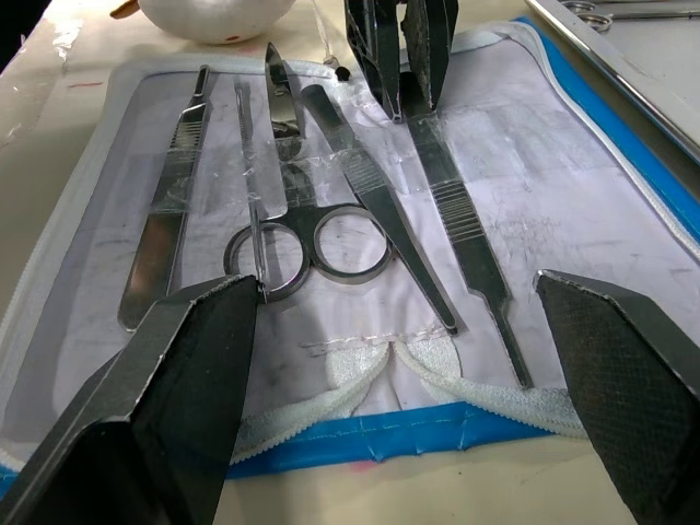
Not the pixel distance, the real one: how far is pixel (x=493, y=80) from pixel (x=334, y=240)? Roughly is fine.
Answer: roughly 10 cm
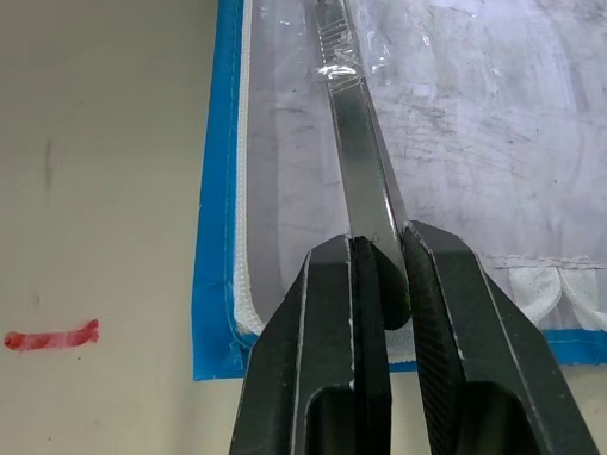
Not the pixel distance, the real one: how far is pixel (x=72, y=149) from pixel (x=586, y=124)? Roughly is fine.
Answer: roughly 15 cm
